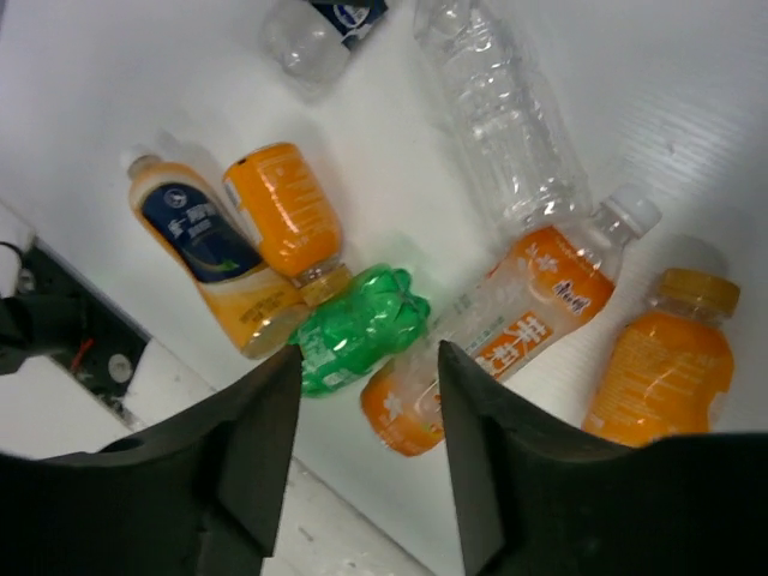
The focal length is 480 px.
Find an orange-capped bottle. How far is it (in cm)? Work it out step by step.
Position in the image: (276, 195)
Edges: (252, 152), (331, 296)
Size in pixels = √((331 - 252)² + (296 - 152)²) = 164 px
True size ≈ 11.4 cm
Distance = focal length × true size / size in pixels = 480 × 11.4 / 164 = 33.4 cm
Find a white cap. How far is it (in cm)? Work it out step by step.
Position in the image: (628, 203)
Edges: (616, 190), (652, 227)
Size in pixels = √((652 - 616)² + (227 - 190)²) = 52 px
True size ≈ 2.9 cm
Distance = focal length × true size / size in pixels = 480 × 2.9 / 52 = 26.8 cm
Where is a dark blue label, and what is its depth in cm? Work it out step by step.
Position in the image: (217, 255)
Edges: (176, 252), (221, 215)
Size in pixels = √((221 - 176)² + (252 - 215)²) = 58 px
True size ≈ 4.5 cm
Distance = focal length × true size / size in pixels = 480 × 4.5 / 58 = 37.2 cm
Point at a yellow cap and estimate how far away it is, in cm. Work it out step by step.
Position in the image: (691, 287)
Edges: (695, 305), (705, 273)
Size in pixels = √((705 - 695)² + (305 - 273)²) = 34 px
True size ≈ 1.8 cm
Distance = focal length × true size / size in pixels = 480 × 1.8 / 34 = 25.4 cm
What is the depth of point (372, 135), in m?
0.365
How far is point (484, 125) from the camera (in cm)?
31.7
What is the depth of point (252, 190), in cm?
32.8
